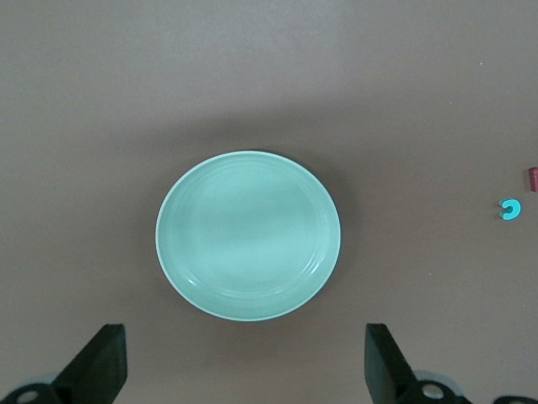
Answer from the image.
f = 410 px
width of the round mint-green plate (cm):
19.6
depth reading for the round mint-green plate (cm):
45.2
